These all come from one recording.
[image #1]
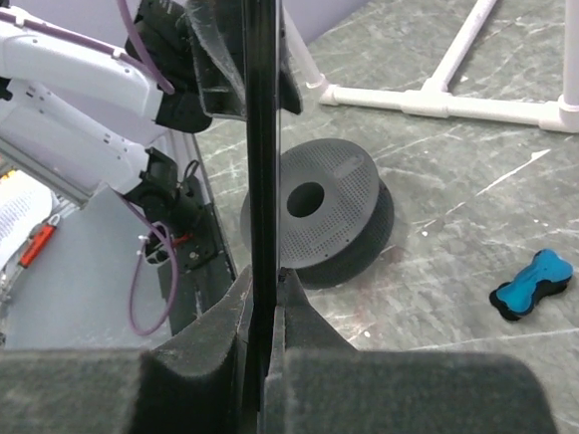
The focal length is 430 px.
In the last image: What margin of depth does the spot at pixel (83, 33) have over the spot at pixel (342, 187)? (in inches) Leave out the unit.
8.3
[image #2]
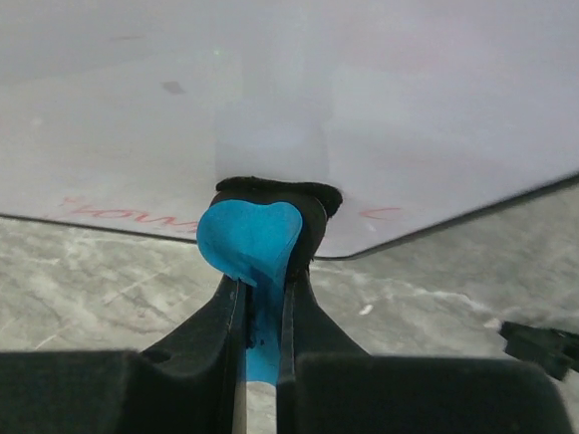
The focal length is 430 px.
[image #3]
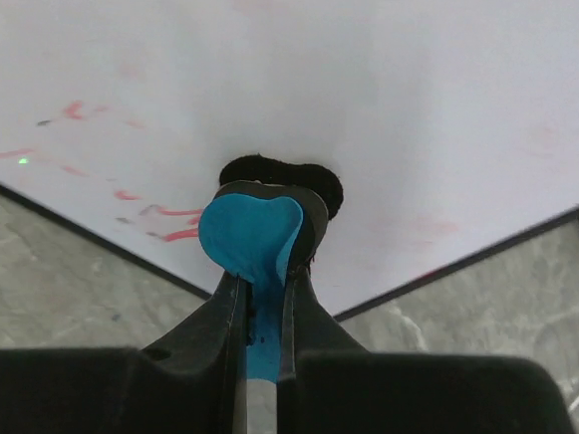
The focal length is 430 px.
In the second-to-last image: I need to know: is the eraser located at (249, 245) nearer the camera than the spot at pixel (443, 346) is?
yes
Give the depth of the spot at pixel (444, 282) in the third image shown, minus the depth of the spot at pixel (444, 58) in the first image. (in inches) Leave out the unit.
-14.9
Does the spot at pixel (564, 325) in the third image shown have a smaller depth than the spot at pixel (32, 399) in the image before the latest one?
no
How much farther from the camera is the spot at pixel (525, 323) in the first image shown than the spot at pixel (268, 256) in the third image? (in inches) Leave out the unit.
12.2
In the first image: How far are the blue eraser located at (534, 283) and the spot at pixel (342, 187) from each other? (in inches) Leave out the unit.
9.4
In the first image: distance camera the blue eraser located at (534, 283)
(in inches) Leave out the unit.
16.7
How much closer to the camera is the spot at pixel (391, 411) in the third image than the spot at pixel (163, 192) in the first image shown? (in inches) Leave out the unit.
24.0
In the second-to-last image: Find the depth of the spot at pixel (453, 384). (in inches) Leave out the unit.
1.3
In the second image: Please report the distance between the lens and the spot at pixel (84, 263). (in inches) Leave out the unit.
9.9
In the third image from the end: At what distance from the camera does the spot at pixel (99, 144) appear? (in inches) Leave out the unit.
22.6
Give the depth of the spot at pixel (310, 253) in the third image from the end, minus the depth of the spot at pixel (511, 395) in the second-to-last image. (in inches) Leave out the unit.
19.2
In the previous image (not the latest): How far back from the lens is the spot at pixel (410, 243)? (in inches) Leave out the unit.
9.4
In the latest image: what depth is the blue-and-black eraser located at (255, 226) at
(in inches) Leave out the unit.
4.8
